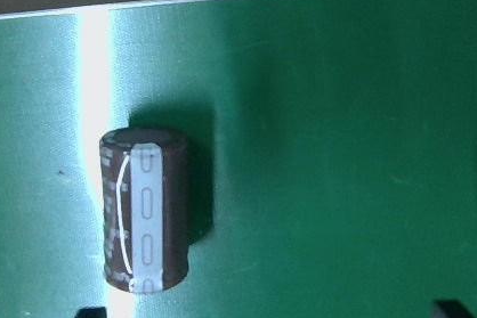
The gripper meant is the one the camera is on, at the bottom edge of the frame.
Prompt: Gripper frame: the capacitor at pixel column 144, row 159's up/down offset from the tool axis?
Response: 4.5 centimeters up.

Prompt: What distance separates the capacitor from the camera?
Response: 16.8 centimeters.

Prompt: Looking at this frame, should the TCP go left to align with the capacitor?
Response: Yes.

